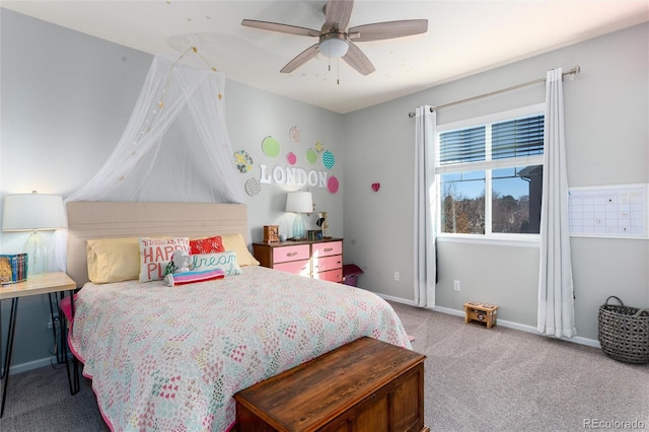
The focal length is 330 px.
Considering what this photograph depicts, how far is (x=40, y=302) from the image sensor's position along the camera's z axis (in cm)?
273

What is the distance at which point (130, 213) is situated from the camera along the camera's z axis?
9.99 feet

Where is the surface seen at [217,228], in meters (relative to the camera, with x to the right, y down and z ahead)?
(-1.17, 0.14, 3.64)

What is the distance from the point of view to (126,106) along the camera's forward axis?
3.17 meters

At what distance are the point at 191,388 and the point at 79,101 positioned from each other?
284 cm

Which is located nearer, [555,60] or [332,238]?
[555,60]

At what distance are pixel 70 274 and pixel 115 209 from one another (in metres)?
0.62

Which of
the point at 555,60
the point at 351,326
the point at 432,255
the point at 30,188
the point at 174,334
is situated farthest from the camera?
the point at 432,255

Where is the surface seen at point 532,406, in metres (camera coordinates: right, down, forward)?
(1.33, 1.21, 2.12)

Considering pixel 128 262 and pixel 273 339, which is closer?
pixel 273 339

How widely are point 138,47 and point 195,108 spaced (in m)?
0.79

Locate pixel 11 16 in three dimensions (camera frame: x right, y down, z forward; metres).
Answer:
(-2.46, -1.57, 2.62)

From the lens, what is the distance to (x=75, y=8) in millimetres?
2582

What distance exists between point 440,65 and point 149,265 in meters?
3.45

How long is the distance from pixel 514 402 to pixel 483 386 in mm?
220

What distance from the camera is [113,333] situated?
1.74 meters

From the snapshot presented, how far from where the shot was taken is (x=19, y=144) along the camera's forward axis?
263 centimetres

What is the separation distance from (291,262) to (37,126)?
2682 mm

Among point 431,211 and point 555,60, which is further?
point 431,211

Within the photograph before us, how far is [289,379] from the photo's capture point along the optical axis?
61.7 inches

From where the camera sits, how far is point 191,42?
3018 mm

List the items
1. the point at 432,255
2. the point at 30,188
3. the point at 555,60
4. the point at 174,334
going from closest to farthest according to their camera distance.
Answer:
1. the point at 174,334
2. the point at 30,188
3. the point at 555,60
4. the point at 432,255

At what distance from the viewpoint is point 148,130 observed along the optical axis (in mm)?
2943
